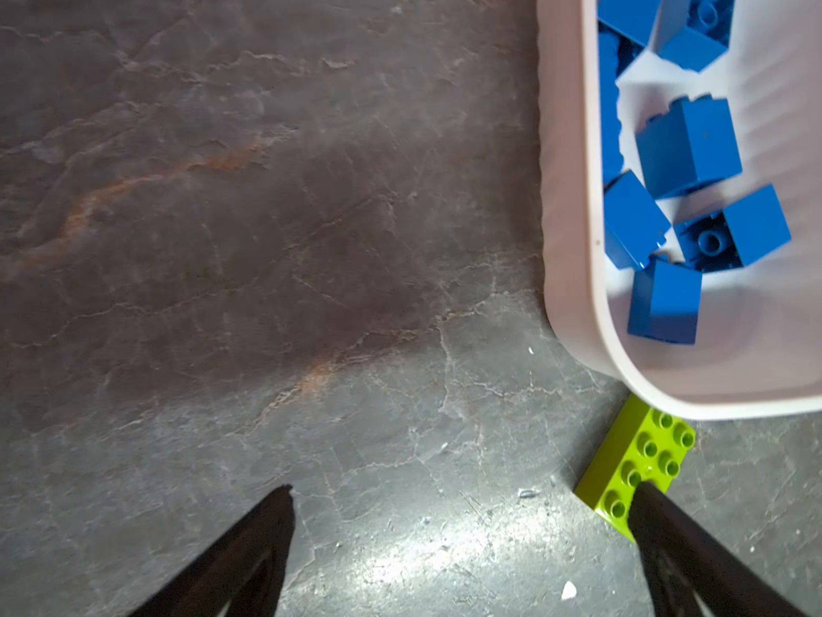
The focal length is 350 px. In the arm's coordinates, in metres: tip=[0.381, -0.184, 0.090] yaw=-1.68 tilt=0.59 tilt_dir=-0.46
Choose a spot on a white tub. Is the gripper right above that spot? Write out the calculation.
White tub: pixel (800, 318)
Going straight down, the gripper lands at: (423, 430)
Error right in the picture ~ 0.203 m
Error up in the picture ~ 0.051 m
Picture right, in the arm's axes = (cos(yaw), sin(yaw)) = (cos(-1.68), sin(-1.68)) = (-0.109, -0.994)
Picture up, in the arm's axes = (-sin(yaw), cos(yaw)) = (0.994, -0.109)
Move = error right * picture right + error up * picture up = 0.203 * (-0.109, -0.994) + 0.051 * (0.994, -0.109) = (0.029, -0.207) m
New position = tip + move = (0.381, -0.184) + (0.029, -0.207) = (0.410, -0.391) m
Length of the move = sqrt(0.029**2 + (-0.207)**2) = 0.209 m
Lined up (within 0.02 m)? 0.209 >= 0.02, so no
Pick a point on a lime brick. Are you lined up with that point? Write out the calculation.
Lime brick: pixel (649, 440)
Going straight down, the gripper lands at: (423, 430)
Error right in the picture ~ 0.112 m
Error up in the picture ~ -0.006 m
Picture right, in the arm's axes = (cos(yaw), sin(yaw)) = (cos(-1.68), sin(-1.68)) = (-0.109, -0.994)
Picture up, in the arm's axes = (-sin(yaw), cos(yaw)) = (0.994, -0.109)
Move = error right * picture right + error up * picture up = 0.112 * (-0.109, -0.994) + (-0.006) * (0.994, -0.109) = (-0.018, -0.111) m
New position = tip + move = (0.381, -0.184) + (-0.018, -0.111) = (0.363, -0.295) m
Length of the move = sqrt((-0.018)**2 + (-0.111)**2) = 0.112 m
Lined up (within 0.02 m)? 0.112 >= 0.02, so no
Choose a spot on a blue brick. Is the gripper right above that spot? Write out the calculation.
Blue brick: pixel (728, 238)
Going straight down, the gripper lands at: (423, 430)
Error right in the picture ~ 0.160 m
Error up in the picture ~ 0.091 m
Picture right, in the arm's axes = (cos(yaw), sin(yaw)) = (cos(-1.68), sin(-1.68)) = (-0.109, -0.994)
Picture up, in the arm's axes = (-sin(yaw), cos(yaw)) = (0.994, -0.109)
Move = error right * picture right + error up * picture up = 0.160 * (-0.109, -0.994) + 0.091 * (0.994, -0.109) = (0.073, -0.169) m
New position = tip + move = (0.381, -0.184) + (0.073, -0.169) = (0.454, -0.353) m
Length of the move = sqrt(0.073**2 + (-0.169)**2) = 0.184 m
Lined up (within 0.02 m)? 0.184 >= 0.02, so no
